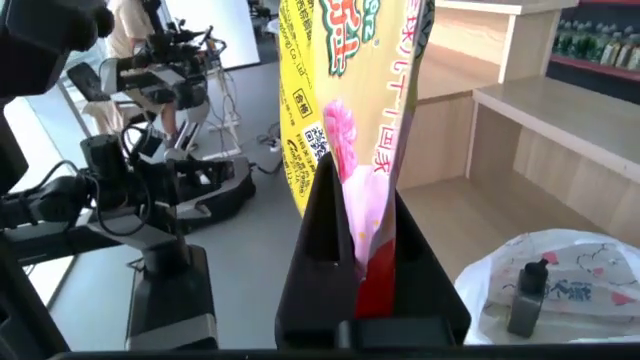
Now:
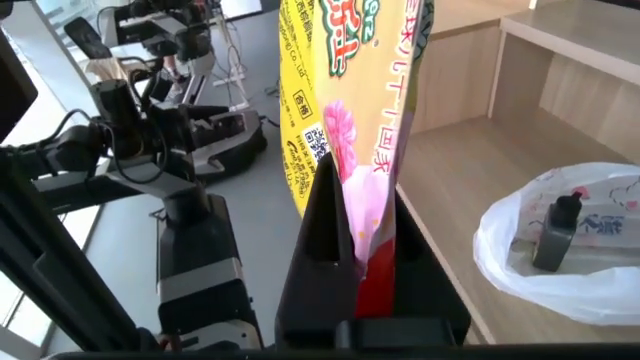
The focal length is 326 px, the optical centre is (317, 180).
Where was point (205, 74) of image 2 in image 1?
[199, 122]
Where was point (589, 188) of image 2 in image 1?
[557, 253]
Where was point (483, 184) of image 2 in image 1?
[460, 244]
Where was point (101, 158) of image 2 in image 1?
[84, 209]
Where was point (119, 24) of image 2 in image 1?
[120, 74]
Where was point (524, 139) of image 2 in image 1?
[499, 201]
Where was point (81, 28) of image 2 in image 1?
[83, 72]
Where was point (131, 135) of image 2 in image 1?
[117, 188]
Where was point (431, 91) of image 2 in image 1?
[411, 152]
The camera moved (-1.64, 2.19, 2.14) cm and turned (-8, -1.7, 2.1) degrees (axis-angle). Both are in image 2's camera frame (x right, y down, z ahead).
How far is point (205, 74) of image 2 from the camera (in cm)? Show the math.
Same point in image 1: (199, 122)
Lens distortion: small
Without the rotation = (199, 122) rotated by (8, 1.7, -2.1) degrees = (203, 79)
Parallax in y = 79 - 74 = 5 px, too small to triangulate
Depth: about 183.5 cm
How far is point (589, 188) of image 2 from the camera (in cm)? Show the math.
Same point in image 1: (557, 253)
Lens distortion: small
Without the rotation = (557, 253) rotated by (8, 1.7, -2.1) degrees = (569, 198)
Parallax in x = 569 - 589 = -20 px
Pixels from centre = 569 - 317 = 252 px
Depth = (focal length * move right - pixels from centre * move ahead) / parallax = (326 * (-1.64) - 252 * 2.14) / (-20) = (-534.64 - 539.28) / (-20) = -1073.92 / (-20) = 53.7 cm
